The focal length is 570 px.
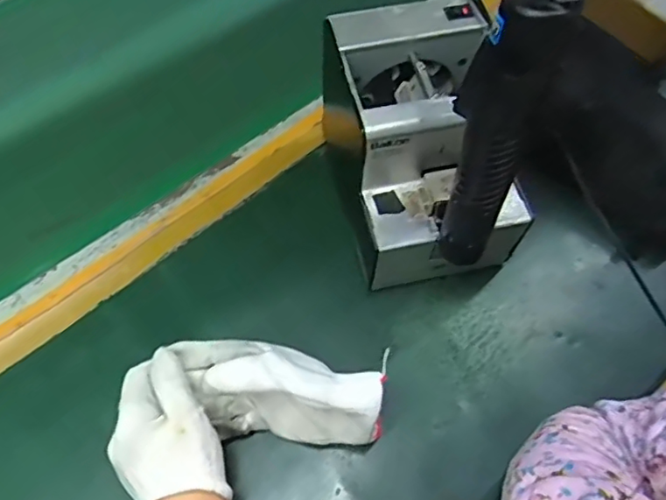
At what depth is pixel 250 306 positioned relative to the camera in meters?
0.50

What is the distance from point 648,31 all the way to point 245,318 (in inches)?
19.72

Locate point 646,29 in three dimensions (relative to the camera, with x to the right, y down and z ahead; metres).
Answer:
(0.318, -0.224, 0.593)

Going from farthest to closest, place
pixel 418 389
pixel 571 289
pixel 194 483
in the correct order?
1. pixel 571 289
2. pixel 418 389
3. pixel 194 483

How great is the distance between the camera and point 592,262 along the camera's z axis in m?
0.51

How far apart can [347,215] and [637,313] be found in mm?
260

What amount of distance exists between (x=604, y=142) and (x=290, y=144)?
0.28 metres

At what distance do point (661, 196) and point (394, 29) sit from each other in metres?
0.27

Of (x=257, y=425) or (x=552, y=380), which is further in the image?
(x=552, y=380)

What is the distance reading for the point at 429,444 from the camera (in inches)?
17.31

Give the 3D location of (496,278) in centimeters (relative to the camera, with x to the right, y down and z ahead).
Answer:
(14.2, 2.5, 50.4)

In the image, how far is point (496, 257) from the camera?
1.592ft

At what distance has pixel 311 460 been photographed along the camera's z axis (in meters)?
0.43

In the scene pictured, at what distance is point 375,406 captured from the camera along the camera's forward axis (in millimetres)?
382

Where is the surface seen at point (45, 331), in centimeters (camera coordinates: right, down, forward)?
(-24.5, 6.9, 47.5)

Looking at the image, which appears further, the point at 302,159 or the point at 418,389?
the point at 302,159

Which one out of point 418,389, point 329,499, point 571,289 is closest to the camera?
point 329,499

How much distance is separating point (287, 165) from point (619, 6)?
0.37m

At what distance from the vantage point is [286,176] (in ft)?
1.77

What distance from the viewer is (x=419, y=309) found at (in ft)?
1.59

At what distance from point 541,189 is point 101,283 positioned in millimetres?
391

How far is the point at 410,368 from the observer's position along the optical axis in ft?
1.52

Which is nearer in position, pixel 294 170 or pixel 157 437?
pixel 157 437
